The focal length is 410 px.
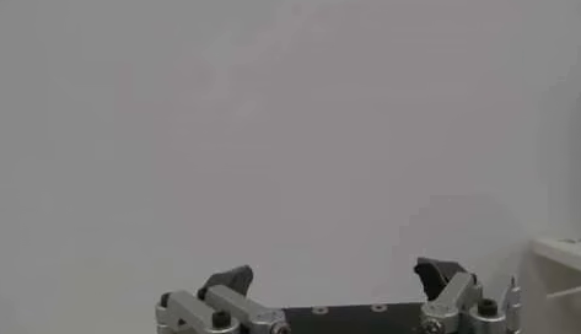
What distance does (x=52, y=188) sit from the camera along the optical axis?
0.485 m

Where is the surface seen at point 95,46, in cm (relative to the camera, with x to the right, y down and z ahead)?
(-21.9, -13.6, 46.9)

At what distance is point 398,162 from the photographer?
46.0 cm

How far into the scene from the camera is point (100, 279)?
1.613ft

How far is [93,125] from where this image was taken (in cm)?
47.5

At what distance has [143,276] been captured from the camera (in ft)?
1.604

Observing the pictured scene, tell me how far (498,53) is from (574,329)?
34.4cm

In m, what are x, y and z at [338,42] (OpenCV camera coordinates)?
(0.055, -0.140, 0.457)

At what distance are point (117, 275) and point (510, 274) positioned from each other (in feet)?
1.538

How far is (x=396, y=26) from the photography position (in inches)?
18.03

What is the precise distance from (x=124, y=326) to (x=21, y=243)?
155mm

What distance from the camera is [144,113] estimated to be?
470mm

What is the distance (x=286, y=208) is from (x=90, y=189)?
230mm

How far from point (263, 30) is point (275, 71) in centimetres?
4.8

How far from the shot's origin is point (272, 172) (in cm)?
46.4

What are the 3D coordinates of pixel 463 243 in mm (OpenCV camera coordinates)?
(205, 90, 463)

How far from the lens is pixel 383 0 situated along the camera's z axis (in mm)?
458

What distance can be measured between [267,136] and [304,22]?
134 millimetres
